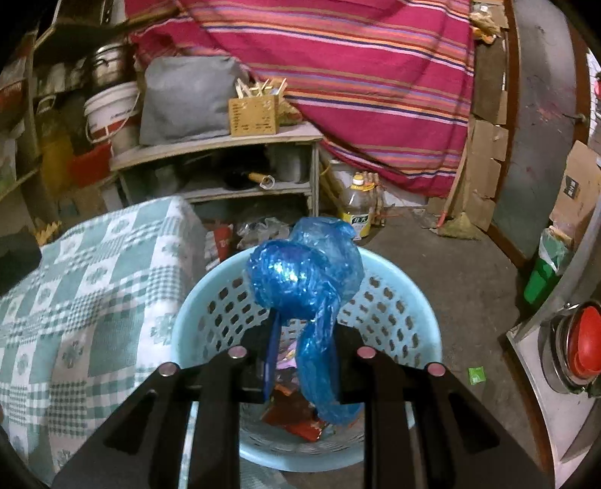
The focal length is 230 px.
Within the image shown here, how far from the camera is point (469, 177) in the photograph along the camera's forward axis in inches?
44.53

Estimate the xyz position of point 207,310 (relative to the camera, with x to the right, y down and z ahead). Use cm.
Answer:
(-9.9, 7.0, 22.9)

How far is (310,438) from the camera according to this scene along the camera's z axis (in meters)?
0.255

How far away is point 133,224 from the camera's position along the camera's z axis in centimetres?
38.3

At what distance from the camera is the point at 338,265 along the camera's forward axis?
11.0 cm

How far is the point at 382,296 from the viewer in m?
0.267

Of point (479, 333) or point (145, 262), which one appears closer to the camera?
point (145, 262)

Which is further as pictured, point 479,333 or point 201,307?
point 479,333

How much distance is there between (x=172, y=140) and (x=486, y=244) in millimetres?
1736

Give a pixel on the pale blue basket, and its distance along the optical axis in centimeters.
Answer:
[413, 313], 21.7 centimeters

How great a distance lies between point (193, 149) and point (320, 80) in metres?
0.619

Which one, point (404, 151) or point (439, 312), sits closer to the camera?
point (439, 312)

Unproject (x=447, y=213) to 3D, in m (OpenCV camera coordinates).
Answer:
(0.888, -0.190, 1.205)

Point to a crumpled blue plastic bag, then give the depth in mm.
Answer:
(300,279), 99 mm

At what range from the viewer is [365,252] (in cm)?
27.2

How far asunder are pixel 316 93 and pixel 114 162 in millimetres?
919

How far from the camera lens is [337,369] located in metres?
0.073

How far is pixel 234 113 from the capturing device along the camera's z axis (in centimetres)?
63.5

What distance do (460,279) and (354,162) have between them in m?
0.787
